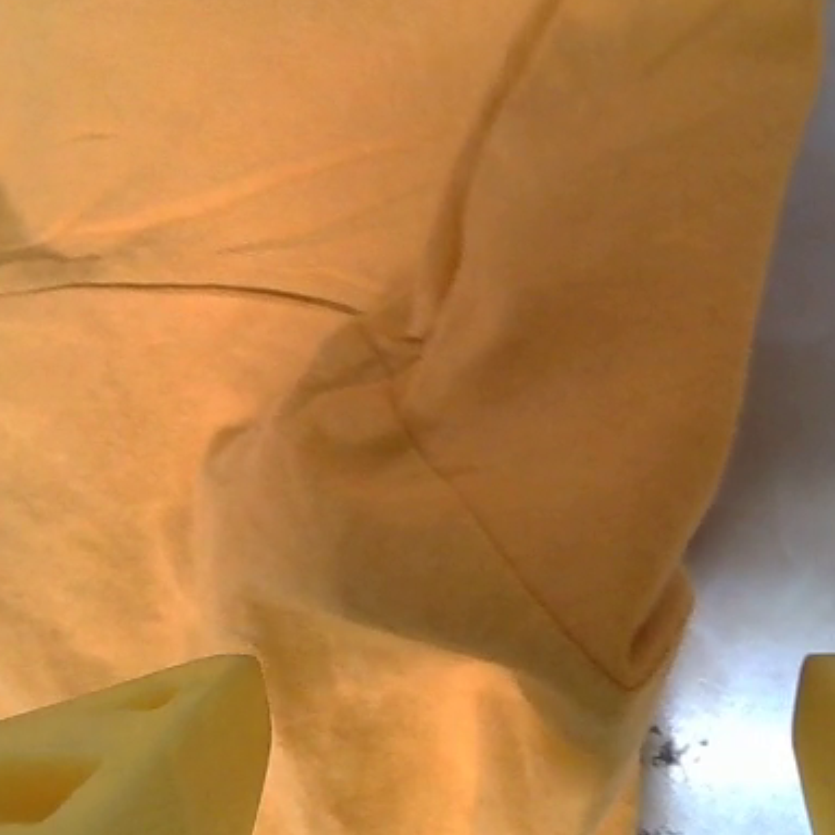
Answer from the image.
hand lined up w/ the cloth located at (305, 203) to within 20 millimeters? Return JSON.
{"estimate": false}

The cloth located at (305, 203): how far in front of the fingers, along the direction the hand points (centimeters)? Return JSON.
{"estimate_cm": 9.0}

